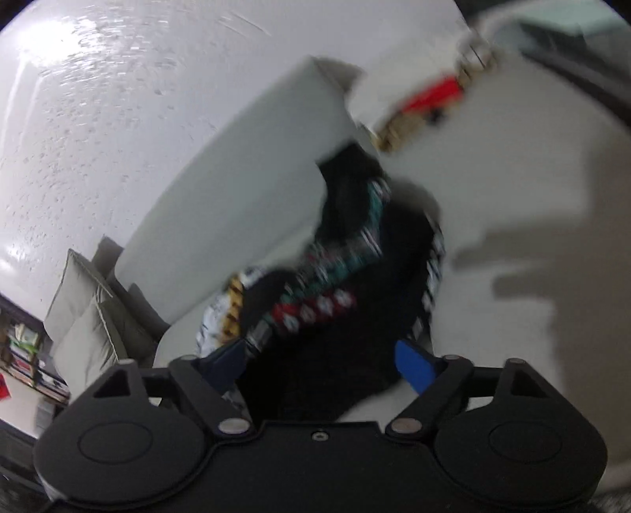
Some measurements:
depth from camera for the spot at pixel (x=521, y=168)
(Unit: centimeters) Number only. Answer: 23.6
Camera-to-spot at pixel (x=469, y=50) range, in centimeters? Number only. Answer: 28.6
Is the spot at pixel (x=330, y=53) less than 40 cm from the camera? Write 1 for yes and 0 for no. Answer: 0
